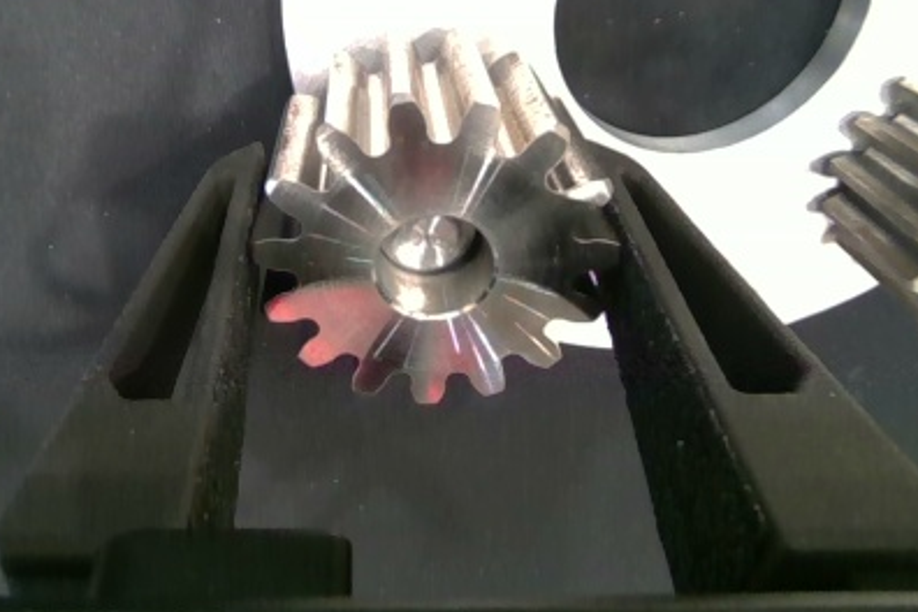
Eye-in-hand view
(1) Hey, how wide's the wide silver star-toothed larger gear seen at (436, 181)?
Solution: The estimated width of the wide silver star-toothed larger gear seen at (436, 181) is 4.7 cm.
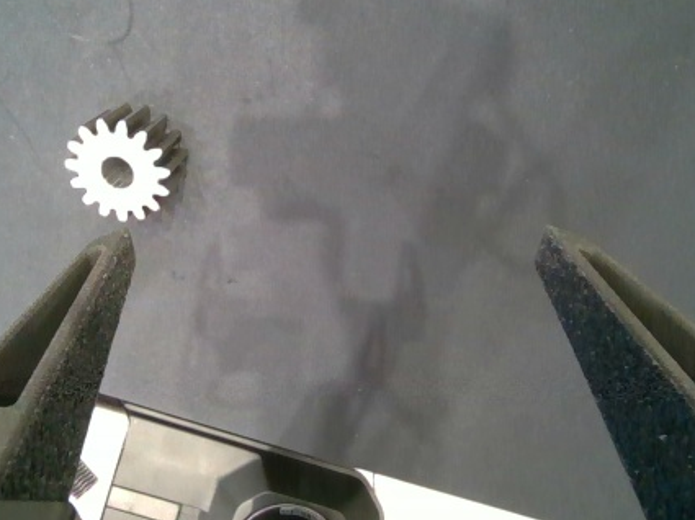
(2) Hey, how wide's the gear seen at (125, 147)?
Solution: The estimated width of the gear seen at (125, 147) is 4.8 cm.
